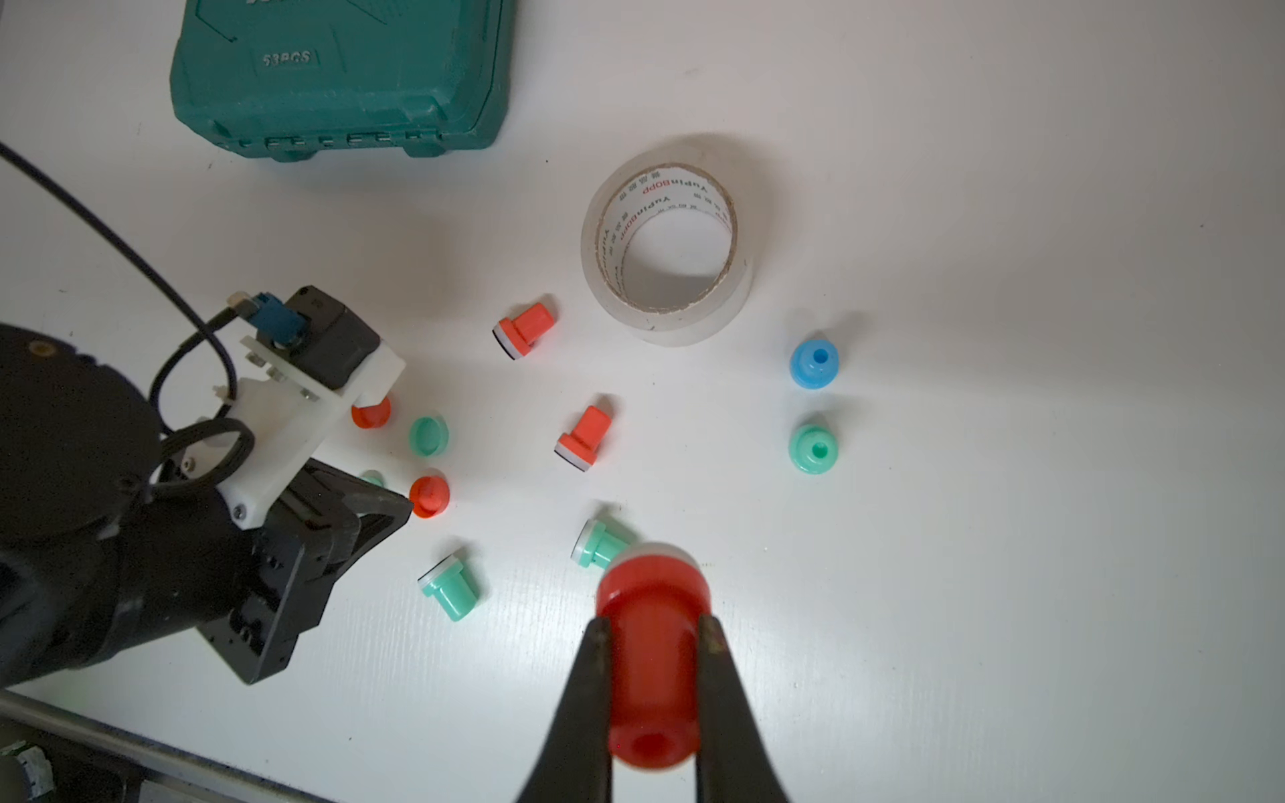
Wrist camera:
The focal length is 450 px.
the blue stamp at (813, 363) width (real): 0.026 m
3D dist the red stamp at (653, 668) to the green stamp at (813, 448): 0.188 m
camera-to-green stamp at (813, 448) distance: 0.244 m
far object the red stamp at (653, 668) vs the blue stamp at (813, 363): The blue stamp
